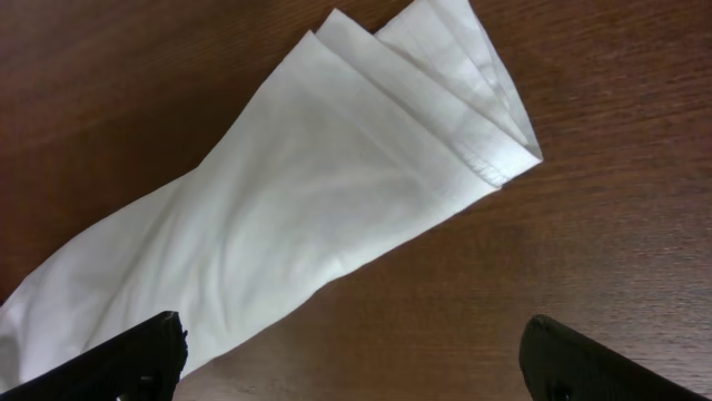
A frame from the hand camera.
**How much distance separates the camera from the spot at pixel x=580, y=243? (Unit: millimetres)**
That's 158 mm.

**Could you estimate how far the spot at pixel x=676, y=270 is from the camera? (Unit: millimetres)**
I'd say 146 mm.

**Estimate how far from the lens the spot at pixel x=551, y=201 is. (Unit: millimetres)**
Depth: 160 mm.

